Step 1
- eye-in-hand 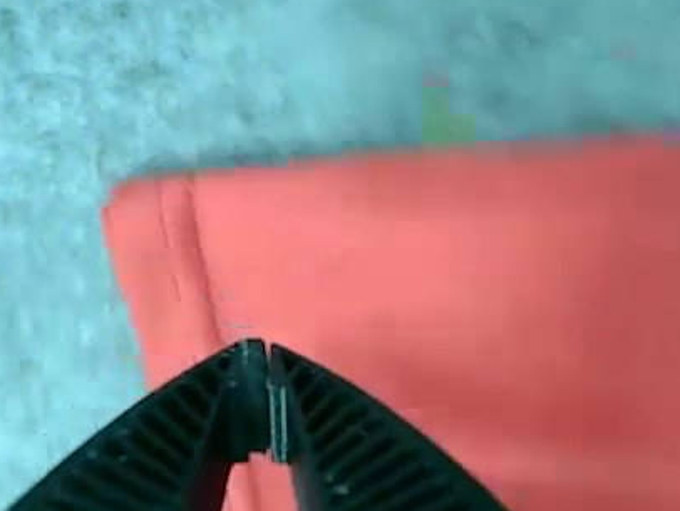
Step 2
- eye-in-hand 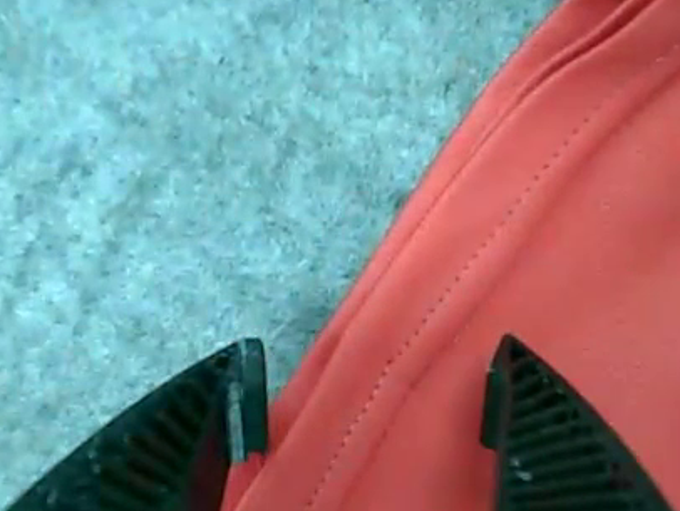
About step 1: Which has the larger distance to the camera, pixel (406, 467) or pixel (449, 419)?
pixel (449, 419)
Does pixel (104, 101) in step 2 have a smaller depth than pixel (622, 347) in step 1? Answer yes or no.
yes
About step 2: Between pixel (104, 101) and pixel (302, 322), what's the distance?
around 5.8 centimeters
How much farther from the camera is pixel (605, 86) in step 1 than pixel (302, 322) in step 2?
2.7 centimeters
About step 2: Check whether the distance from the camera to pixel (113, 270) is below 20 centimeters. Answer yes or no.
yes
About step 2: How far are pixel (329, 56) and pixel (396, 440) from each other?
around 7.2 centimeters
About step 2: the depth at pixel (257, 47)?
around 14.3 centimeters
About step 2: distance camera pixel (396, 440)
around 13.8 centimeters
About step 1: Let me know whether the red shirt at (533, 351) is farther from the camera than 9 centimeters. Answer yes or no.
yes
